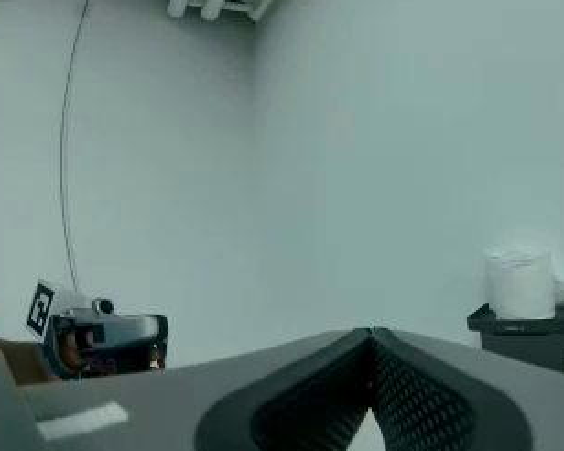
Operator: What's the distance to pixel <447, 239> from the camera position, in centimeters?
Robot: Approximately 46.6 centimeters
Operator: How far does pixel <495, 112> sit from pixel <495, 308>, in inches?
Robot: Approximately 13.5 inches
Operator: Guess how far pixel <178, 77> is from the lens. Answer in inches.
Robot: Approximately 44.9 inches
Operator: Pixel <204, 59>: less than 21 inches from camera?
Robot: No
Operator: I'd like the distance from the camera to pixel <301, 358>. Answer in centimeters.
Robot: Approximately 9.0 centimeters
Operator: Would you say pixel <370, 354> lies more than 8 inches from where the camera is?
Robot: No
